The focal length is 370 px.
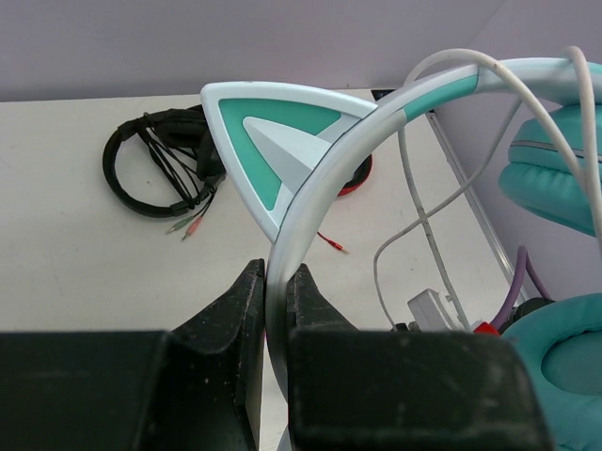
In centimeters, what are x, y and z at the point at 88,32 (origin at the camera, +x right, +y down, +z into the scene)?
(-28.4, -27.2, 50.5)

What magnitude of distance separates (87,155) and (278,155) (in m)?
0.55

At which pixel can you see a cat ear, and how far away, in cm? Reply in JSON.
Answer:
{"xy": [267, 142], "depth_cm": 11.7}

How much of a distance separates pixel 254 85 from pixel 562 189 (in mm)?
104

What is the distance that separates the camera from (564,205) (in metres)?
0.12

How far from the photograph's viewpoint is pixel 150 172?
0.58m

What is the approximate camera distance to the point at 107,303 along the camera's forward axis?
1.617ft

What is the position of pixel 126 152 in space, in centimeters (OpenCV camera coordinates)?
(-26.6, -12.1, 58.3)

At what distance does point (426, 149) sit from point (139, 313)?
2.057 feet

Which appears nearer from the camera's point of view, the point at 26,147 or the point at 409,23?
the point at 26,147

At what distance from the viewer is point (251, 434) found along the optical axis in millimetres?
82

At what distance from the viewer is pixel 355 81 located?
773 mm

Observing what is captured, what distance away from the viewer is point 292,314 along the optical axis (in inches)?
3.54

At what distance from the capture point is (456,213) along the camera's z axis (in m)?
0.72

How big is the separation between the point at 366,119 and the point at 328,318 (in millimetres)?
61

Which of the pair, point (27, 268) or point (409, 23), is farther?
point (409, 23)

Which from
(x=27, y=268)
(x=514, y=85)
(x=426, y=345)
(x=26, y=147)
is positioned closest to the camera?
(x=426, y=345)

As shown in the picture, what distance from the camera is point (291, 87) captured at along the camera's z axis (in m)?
0.11
